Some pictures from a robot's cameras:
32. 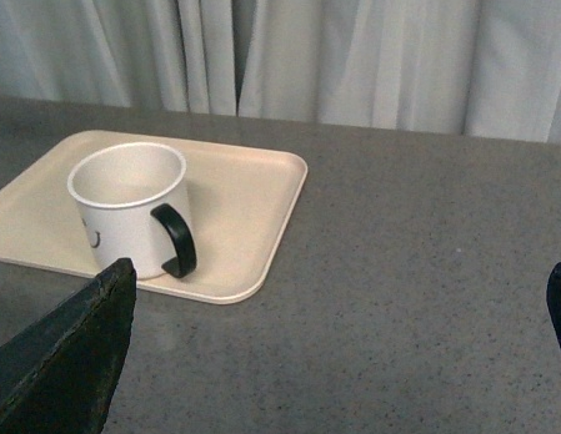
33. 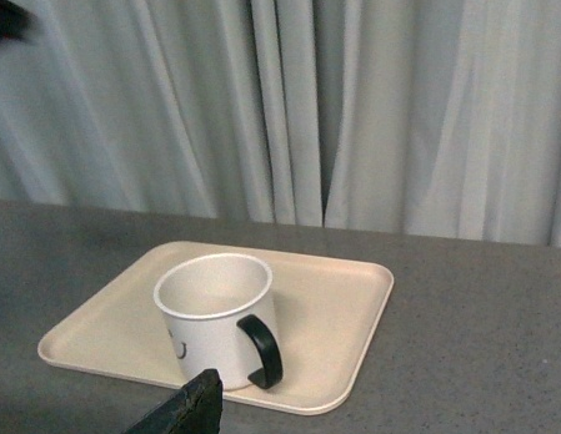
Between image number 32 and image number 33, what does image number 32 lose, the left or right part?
left
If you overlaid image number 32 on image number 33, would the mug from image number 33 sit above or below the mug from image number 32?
below
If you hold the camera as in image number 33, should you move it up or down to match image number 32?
down
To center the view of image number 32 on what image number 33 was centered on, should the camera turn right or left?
left
